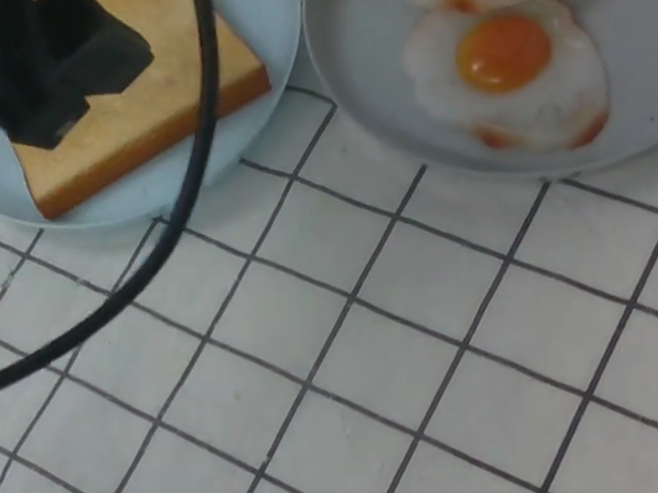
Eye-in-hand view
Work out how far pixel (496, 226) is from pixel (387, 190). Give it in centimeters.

4.7

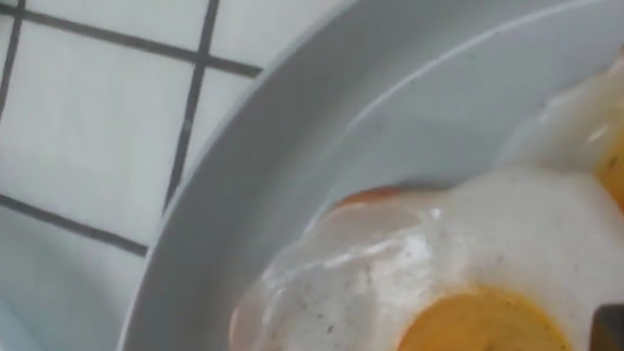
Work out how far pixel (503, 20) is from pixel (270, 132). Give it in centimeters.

4.4

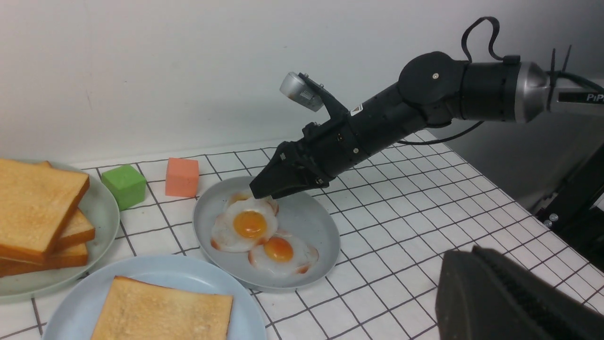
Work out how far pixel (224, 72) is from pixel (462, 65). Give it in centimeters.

31.3

